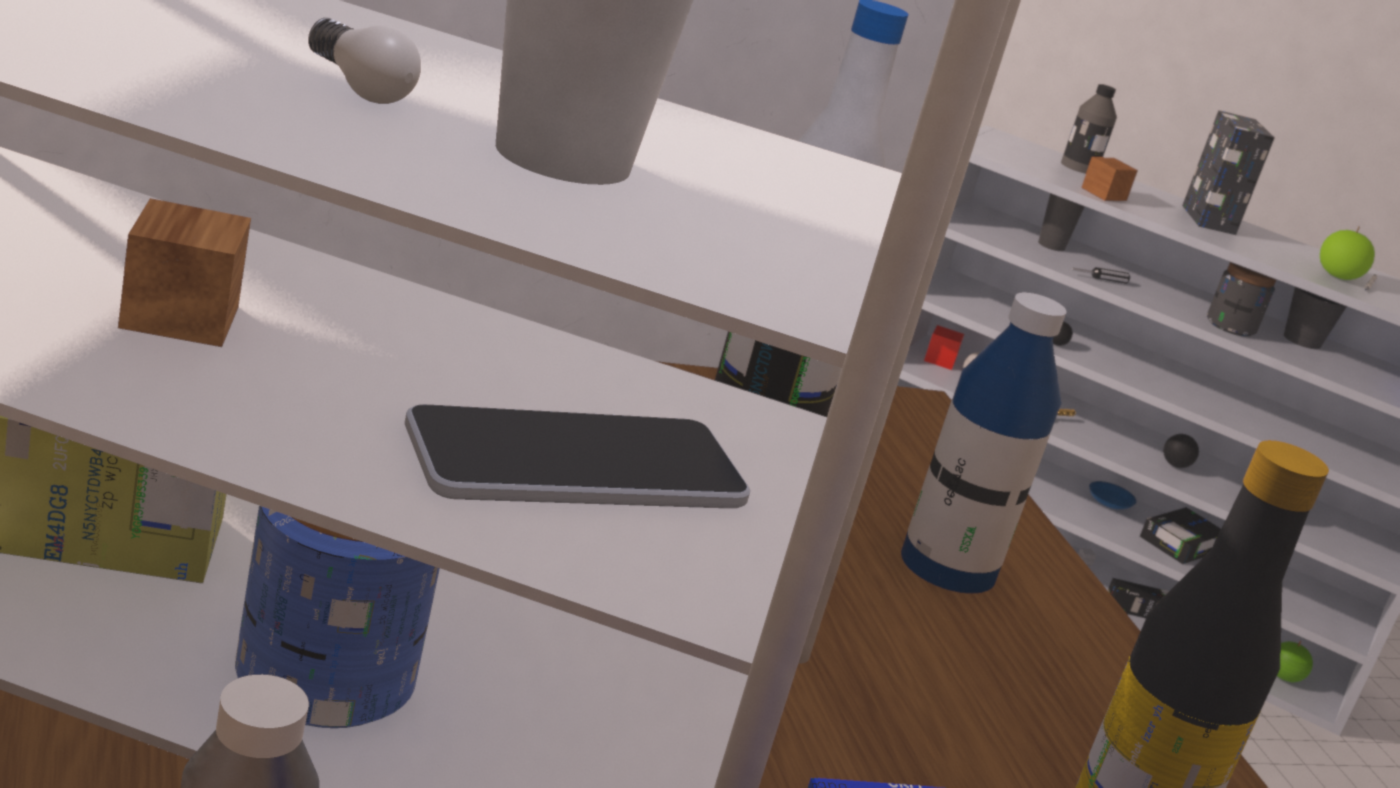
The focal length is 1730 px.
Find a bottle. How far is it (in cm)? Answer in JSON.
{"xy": [988, 453], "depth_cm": 99.5}
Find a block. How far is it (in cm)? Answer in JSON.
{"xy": [183, 272], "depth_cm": 76.8}
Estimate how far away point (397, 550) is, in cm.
67.7
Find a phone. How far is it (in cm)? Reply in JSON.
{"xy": [572, 458], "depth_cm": 75.3}
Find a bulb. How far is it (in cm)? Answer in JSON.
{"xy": [369, 58], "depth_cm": 70.4}
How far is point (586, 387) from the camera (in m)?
0.84
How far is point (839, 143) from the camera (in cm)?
101.8
